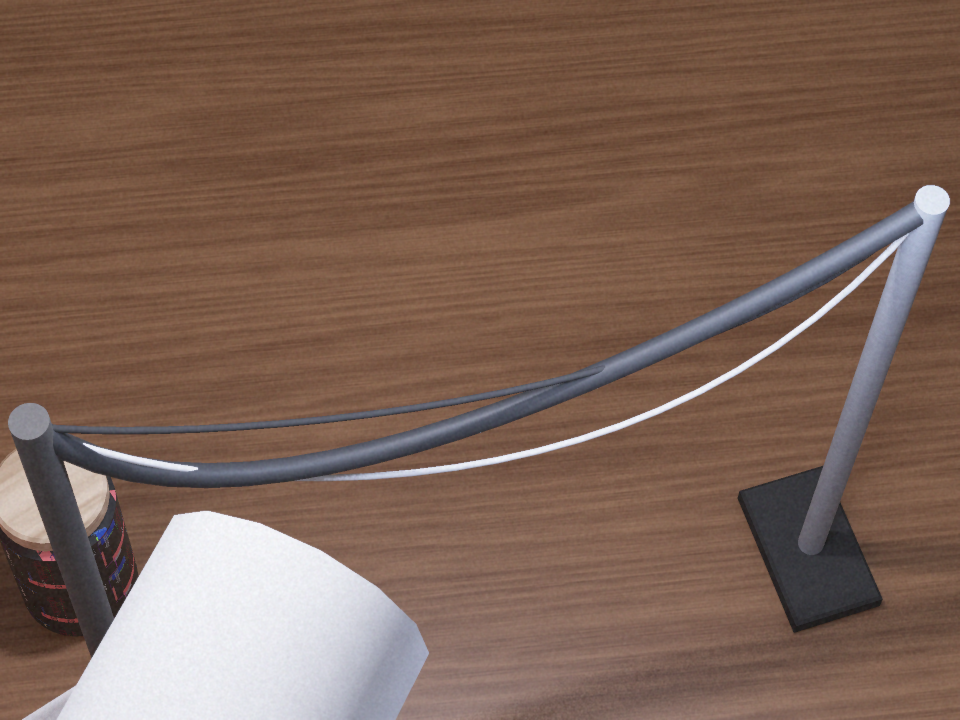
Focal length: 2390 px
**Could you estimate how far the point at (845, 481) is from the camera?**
About 1.34 meters

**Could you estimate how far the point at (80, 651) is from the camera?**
About 1.41 meters

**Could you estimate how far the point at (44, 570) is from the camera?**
About 1.32 meters

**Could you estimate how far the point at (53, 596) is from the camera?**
About 1.35 meters

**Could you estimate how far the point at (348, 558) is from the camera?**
About 1.44 meters

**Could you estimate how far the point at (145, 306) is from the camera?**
About 1.52 meters

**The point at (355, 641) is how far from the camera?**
About 0.78 meters

